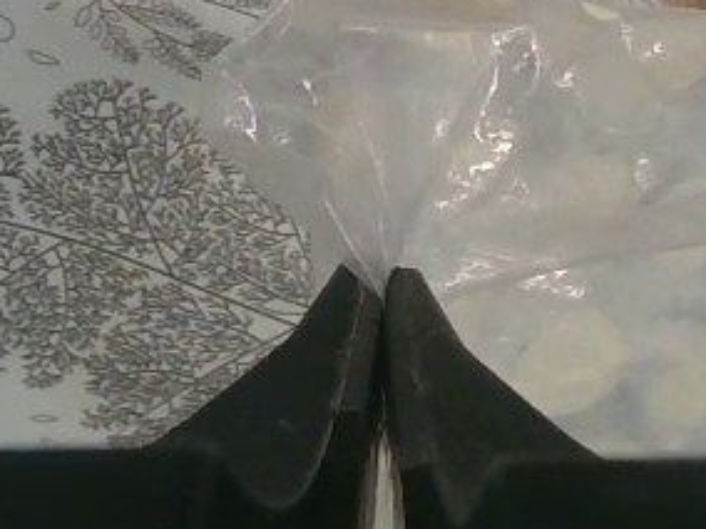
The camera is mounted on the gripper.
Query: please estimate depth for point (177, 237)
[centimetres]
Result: 23.7 cm
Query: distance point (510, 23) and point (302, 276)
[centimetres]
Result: 8.2 cm
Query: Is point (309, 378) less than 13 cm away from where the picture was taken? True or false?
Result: true
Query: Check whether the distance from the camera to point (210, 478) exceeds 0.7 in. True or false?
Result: true
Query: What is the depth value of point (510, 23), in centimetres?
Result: 23.3 cm
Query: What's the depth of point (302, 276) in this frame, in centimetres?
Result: 25.1 cm
